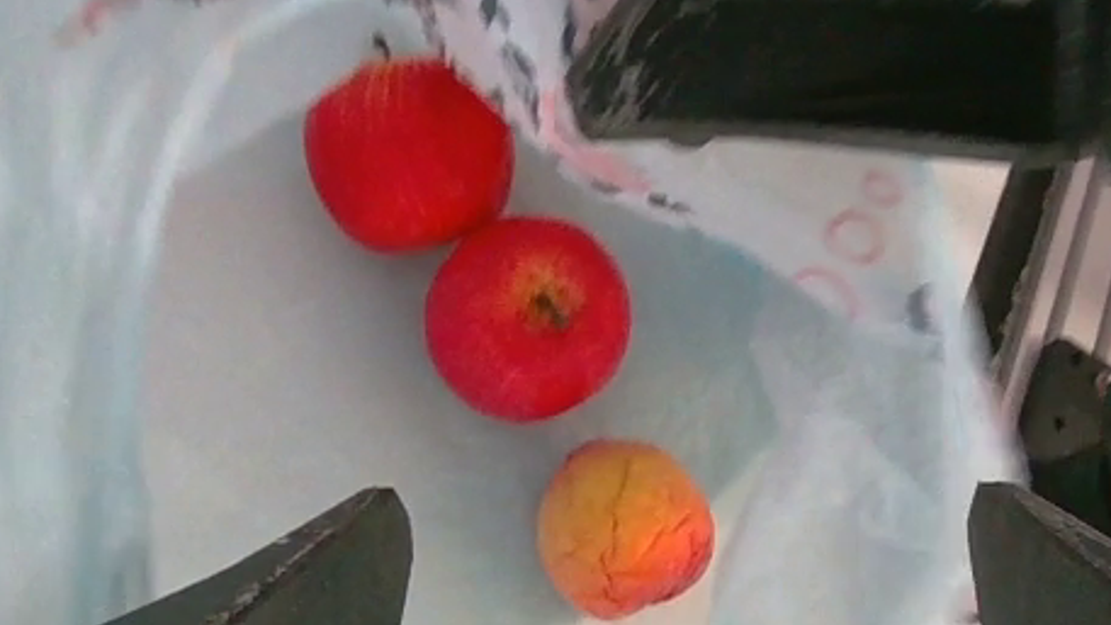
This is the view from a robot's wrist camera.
To grasp the orange-peach round fruit at (623, 509), the gripper must open about 0.063 m.
